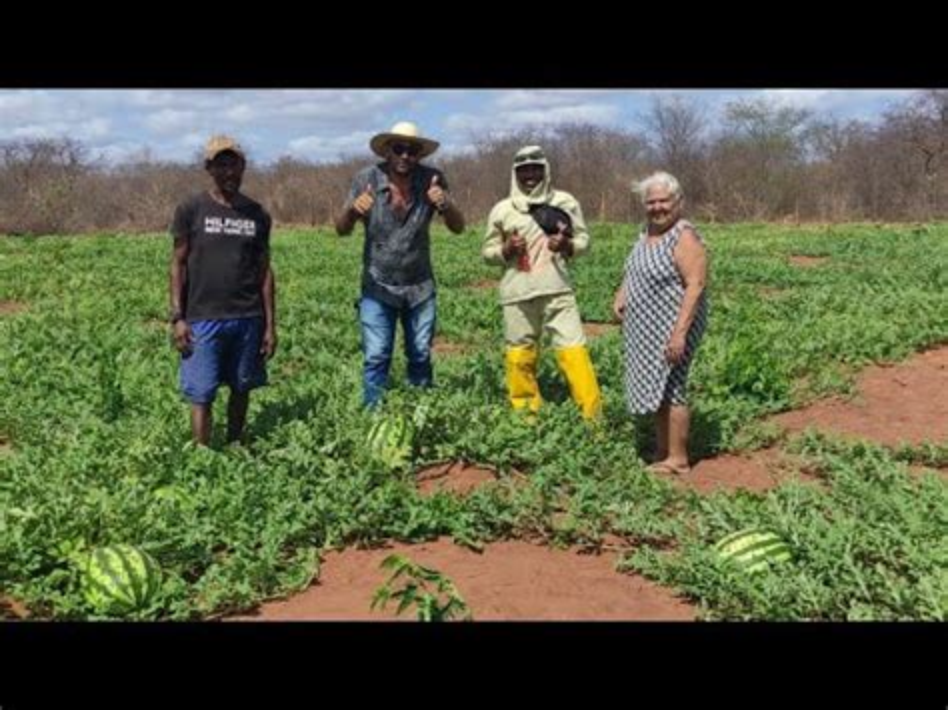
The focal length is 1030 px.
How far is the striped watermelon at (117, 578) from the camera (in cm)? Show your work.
Opposite edges: (81, 578), (162, 578)
Real size ≈ 31.5 cm
Size in the image = 162 − 81 = 81 px
Depth = focal length × real size / size in the image = 1030 × 31.5 / 81 = 400.6 cm
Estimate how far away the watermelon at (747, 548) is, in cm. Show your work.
Opposite edges: (716, 558), (788, 543)
Real size ≈ 30.6 cm
Size in the image = √((788 − 716)² + (558 − 543)²) = 74 px
Depth = focal length × real size / size in the image = 1030 × 30.6 / 74 = 425.9 cm
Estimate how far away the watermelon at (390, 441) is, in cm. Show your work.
Opposite edges: (390, 414), (390, 468)
Real size ≈ 30.3 cm
Size in the image = 468 − 414 = 54 px
Depth = focal length × real size / size in the image = 1030 × 30.3 / 54 = 577.9 cm
